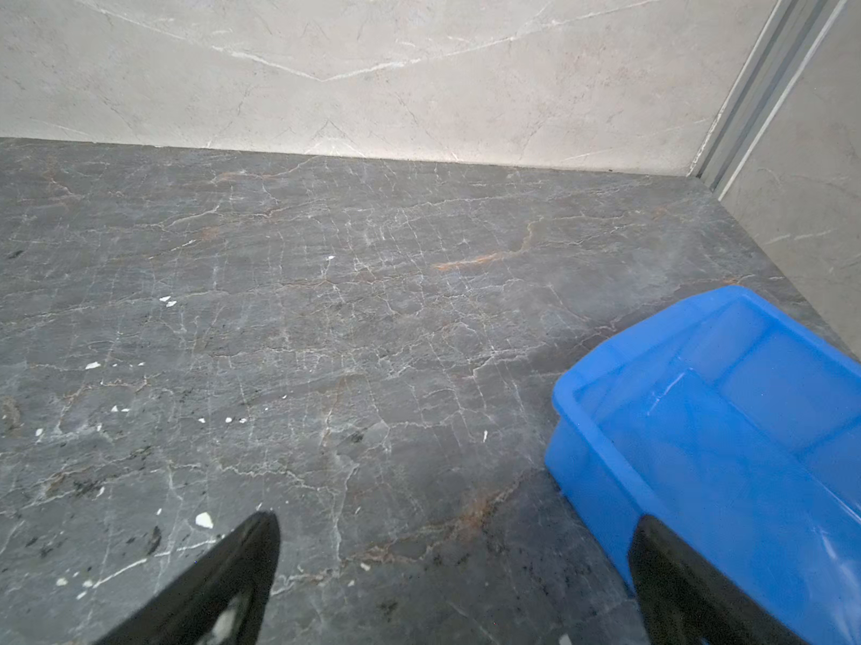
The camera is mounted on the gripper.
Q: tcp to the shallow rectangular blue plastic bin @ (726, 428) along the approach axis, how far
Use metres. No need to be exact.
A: Approximately 0.09m.
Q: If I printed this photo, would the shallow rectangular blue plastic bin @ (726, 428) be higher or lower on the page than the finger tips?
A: Higher.
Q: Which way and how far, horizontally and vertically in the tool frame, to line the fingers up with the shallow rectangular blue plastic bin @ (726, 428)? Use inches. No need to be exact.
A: Right by 6in / down by 2in.
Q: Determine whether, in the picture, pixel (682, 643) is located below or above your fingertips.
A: Below.
